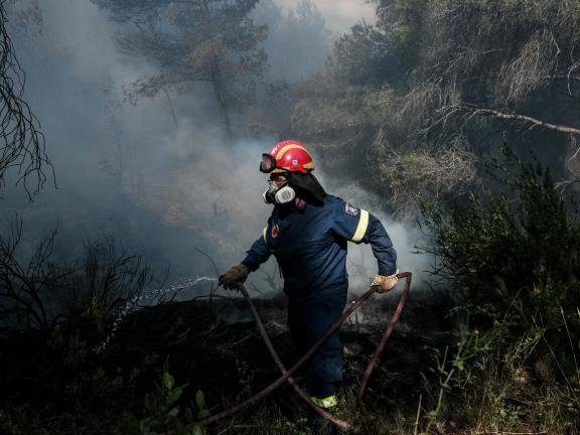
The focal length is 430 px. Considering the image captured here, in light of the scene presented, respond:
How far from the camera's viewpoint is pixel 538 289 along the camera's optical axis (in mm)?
2997

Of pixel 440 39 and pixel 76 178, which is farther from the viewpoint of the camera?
pixel 76 178

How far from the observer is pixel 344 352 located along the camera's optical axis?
4490 millimetres

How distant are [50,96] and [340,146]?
38188 mm

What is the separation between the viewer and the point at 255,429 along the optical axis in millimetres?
2956

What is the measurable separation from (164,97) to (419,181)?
33.7 m

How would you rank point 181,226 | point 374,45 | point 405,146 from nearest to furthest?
1. point 405,146
2. point 374,45
3. point 181,226

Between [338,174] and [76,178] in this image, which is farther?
[76,178]

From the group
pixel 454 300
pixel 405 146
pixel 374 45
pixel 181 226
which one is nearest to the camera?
pixel 454 300

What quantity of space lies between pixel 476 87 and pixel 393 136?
10.6 ft

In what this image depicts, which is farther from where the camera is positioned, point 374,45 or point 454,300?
point 374,45

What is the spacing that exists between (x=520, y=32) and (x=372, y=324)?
10.6 metres

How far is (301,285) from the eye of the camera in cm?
337

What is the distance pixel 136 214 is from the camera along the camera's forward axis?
84.6ft

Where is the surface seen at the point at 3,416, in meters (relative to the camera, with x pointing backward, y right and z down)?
(-2.77, -1.78, 1.23)

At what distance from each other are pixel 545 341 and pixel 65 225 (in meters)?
24.3

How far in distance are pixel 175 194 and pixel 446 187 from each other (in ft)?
65.4

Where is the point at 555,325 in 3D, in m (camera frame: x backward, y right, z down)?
(-2.69, 1.68, 0.69)

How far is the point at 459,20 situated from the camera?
42.2 ft

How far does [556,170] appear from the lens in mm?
15634

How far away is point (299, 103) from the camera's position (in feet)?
74.0

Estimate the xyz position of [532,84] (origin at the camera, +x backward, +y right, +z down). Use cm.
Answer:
(-1180, 672, -370)

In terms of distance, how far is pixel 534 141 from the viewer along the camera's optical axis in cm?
1519
